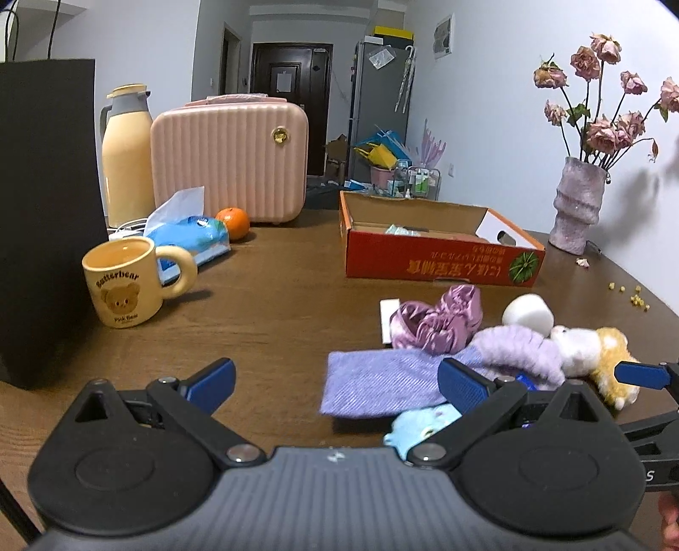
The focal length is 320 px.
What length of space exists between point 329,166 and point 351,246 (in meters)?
4.47

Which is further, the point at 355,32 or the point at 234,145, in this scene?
the point at 355,32

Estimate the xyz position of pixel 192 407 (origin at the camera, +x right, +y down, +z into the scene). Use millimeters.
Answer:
(-40, 34, 76)

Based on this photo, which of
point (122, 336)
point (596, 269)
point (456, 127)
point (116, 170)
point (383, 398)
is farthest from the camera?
point (456, 127)

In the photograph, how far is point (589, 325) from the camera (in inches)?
14.92

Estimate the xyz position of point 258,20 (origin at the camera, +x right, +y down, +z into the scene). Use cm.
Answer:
(-116.4, -386.3, 335.5)

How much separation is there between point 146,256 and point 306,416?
0.24 m

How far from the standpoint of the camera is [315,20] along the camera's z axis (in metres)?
3.45

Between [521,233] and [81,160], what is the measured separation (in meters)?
0.70

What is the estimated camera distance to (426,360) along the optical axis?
9.91 inches

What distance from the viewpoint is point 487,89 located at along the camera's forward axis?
1353mm

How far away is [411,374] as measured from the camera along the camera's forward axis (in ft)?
0.76

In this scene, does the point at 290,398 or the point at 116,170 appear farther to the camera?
the point at 116,170

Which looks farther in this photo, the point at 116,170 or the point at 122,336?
the point at 116,170

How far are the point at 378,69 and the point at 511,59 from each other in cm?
180.8

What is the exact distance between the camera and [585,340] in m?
0.27

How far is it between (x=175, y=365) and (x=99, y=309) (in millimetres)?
126

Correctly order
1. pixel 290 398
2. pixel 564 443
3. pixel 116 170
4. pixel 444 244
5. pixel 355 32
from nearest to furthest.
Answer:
pixel 564 443 → pixel 290 398 → pixel 444 244 → pixel 116 170 → pixel 355 32

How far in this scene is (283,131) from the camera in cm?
51.0

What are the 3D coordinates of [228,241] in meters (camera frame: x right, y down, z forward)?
(-0.173, -0.067, 0.482)

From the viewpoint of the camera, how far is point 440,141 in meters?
2.06

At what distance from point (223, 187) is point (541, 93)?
1283mm

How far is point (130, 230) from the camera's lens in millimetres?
505
